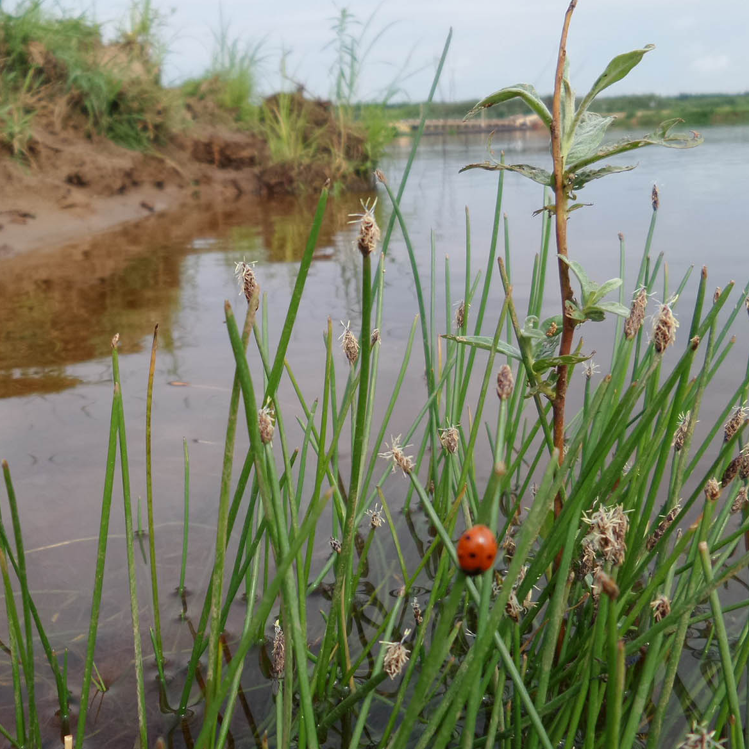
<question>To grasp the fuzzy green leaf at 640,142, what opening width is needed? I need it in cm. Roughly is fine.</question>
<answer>about 1 centimeter</answer>
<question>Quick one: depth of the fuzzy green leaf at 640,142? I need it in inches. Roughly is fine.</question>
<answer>about 12 inches</answer>
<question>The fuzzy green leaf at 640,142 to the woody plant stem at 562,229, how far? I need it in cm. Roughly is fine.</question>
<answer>about 4 centimeters</answer>
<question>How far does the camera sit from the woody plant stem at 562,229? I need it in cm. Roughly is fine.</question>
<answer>about 32 centimeters</answer>
